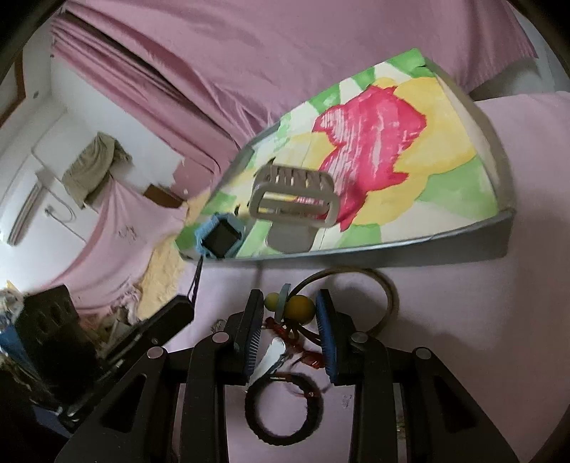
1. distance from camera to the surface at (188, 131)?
About 134.0 centimeters.
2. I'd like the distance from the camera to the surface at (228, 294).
About 21.1 centimeters.
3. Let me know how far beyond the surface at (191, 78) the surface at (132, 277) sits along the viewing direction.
About 97.8 centimeters.
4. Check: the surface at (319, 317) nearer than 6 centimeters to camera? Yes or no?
No.
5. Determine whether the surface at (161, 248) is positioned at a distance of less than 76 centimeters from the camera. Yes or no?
No.
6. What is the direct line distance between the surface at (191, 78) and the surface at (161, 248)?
About 151.8 centimeters.
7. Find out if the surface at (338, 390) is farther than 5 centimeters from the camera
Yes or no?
Yes.
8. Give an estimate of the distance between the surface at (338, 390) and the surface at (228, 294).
About 14.8 centimeters.
